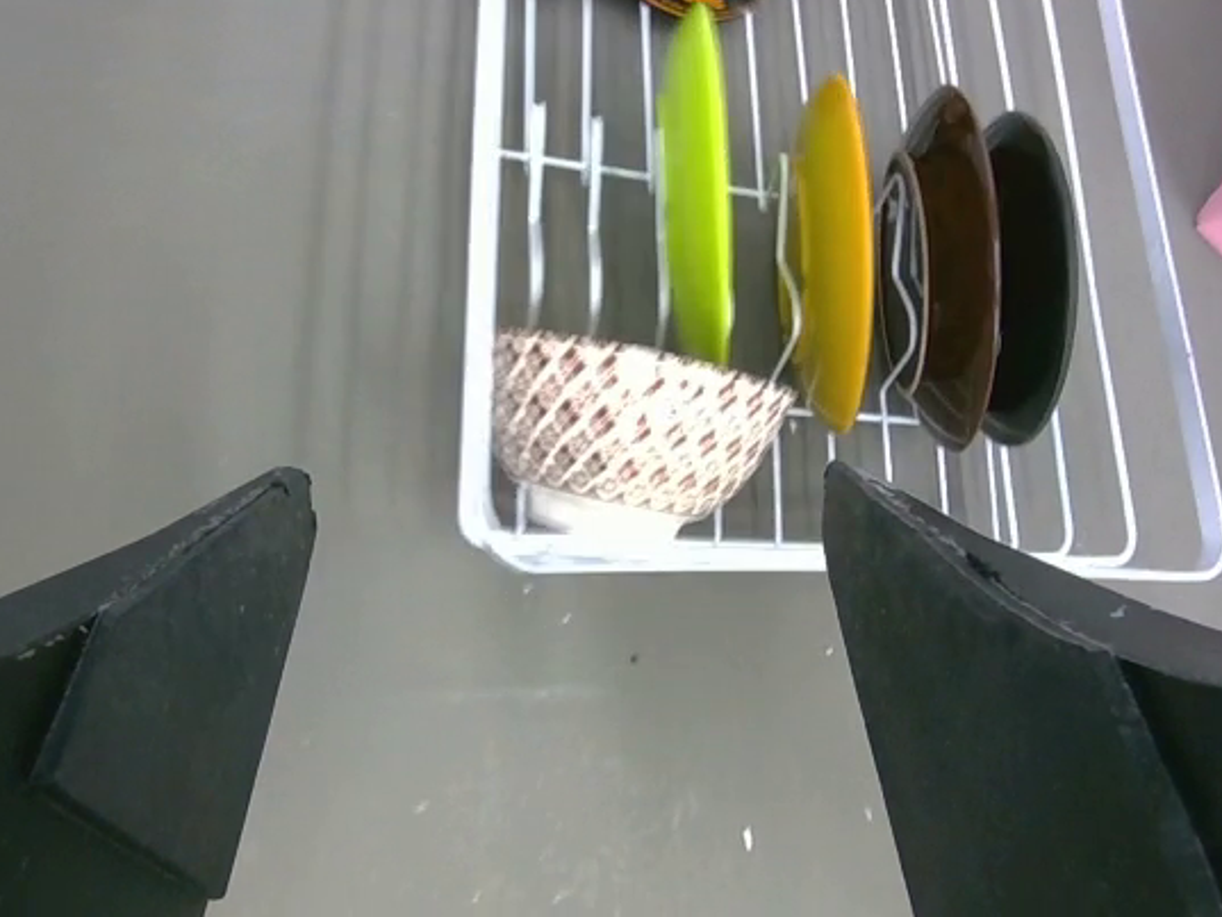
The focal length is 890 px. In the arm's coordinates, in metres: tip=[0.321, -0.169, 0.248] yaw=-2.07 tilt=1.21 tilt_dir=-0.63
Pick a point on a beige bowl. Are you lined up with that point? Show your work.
Beige bowl: at (638, 422)
Spot straight below the gripper: (383, 587)
Offset right in the picture ~ 0.060 m
Offset up in the picture ~ 0.043 m
Picture right, in the arm's axes = (cos(yaw), sin(yaw)) = (cos(-2.07), sin(-2.07)) = (-0.479, -0.878)
Picture up, in the arm's axes = (-sin(yaw), cos(yaw)) = (0.878, -0.479)
Move = offset right * picture right + offset up * picture up = 0.060 * (-0.479, -0.878) + 0.043 * (0.878, -0.479) = (0.009, -0.073) m
New position = tip + move = (0.321, -0.169) + (0.009, -0.073) = (0.330, -0.242) m
Length of the move = sqrt(0.009**2 + (-0.073)**2) = 0.074 m
Lined up (within 0.02 m)? 0.074 >= 0.02, so no
